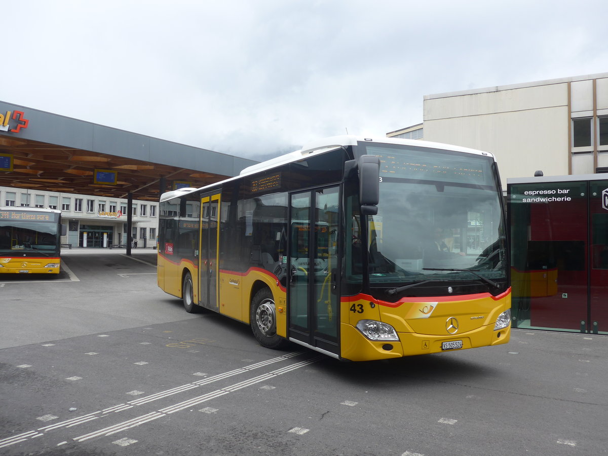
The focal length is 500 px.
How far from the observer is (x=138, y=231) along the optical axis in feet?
260

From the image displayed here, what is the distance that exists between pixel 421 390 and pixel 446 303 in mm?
1027

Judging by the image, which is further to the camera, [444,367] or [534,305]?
[534,305]

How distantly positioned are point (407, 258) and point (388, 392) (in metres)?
1.53

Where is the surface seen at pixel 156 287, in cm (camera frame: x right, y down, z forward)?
(-539, 218, 1817)

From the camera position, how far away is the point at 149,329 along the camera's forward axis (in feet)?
31.4

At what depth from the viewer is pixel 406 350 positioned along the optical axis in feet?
18.2

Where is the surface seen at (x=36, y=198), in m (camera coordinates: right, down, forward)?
(-35.03, -3.81, 64.94)

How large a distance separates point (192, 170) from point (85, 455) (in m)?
24.2

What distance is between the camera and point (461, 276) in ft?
19.2

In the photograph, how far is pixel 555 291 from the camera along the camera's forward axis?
933cm

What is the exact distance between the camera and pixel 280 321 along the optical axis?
720cm

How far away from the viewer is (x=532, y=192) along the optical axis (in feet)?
30.9

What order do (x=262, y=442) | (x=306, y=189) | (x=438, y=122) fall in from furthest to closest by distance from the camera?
(x=438, y=122) > (x=306, y=189) > (x=262, y=442)

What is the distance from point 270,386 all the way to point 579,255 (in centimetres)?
655

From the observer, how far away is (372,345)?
5496mm

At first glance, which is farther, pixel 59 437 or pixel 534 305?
pixel 534 305

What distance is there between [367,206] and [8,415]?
410 centimetres

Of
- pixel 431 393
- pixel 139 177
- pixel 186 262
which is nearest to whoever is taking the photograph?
pixel 431 393

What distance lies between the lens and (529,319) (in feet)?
31.4

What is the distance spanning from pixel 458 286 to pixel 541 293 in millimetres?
4553

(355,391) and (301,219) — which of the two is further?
(301,219)

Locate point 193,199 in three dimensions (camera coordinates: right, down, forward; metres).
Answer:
(-2.45, -0.64, 11.03)
